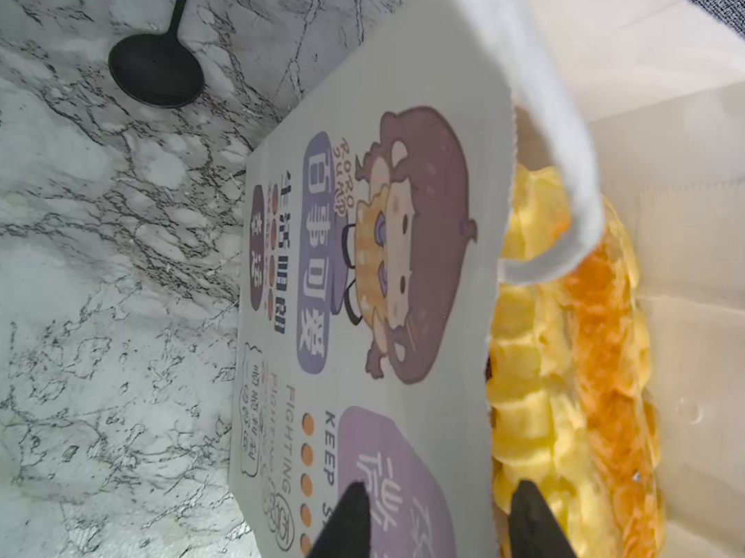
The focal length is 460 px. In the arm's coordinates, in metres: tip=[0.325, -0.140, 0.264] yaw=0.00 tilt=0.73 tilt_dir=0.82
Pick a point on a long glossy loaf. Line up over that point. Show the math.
Long glossy loaf: at (574, 380)
Spot straight below the gripper: (429, 511)
Gap right in the picture ~ 0.063 m
Gap up in the picture ~ 0.014 m
Picture right, in the arm's axes = (cos(yaw), sin(yaw)) = (cos(0.00), sin(0.00)) = (1.000, 0.000)
Picture up, in the arm's axes = (-sin(yaw), cos(yaw)) = (0.000, 1.000)
Move = gap right * picture right + gap up * picture up = 0.063 * (1.000, 0.000) + 0.014 * (0.000, 1.000) = (0.063, 0.014) m
Target = tip + move = (0.325, -0.140) + (0.063, 0.014) = (0.388, -0.126) m
Distance to move = sqrt(0.063**2 + 0.014**2) = 0.065 m
Lined up already (within 0.02 m)? 0.065 >= 0.02, so no
